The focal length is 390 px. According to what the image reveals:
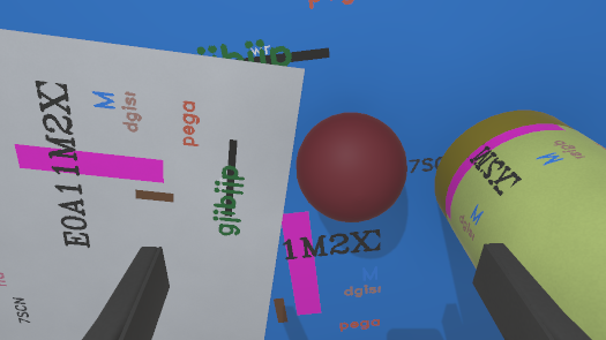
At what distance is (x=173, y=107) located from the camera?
0.16 meters

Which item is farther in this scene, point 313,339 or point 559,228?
point 313,339

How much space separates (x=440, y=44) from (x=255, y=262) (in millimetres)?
136

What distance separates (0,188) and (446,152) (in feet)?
0.67

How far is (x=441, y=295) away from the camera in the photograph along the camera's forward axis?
0.723 ft

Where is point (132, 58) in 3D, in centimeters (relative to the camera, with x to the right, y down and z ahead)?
(-6.7, -4.4, 14.8)

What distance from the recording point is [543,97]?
0.535ft

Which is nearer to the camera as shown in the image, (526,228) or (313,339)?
(526,228)

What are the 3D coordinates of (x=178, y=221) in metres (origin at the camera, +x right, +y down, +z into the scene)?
(-0.061, 0.025, 0.188)

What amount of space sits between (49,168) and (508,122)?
0.20 m

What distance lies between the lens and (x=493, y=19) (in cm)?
14.6

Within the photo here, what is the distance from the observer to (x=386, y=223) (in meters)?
0.19

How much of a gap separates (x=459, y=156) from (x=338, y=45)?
0.07m

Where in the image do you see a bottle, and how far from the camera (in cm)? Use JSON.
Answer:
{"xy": [565, 224], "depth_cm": 11.1}

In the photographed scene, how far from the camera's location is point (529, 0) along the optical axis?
5.64 inches

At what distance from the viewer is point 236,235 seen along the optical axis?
19.4 cm

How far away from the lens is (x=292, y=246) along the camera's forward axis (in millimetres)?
199

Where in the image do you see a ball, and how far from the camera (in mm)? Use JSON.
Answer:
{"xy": [351, 167], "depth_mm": 130}
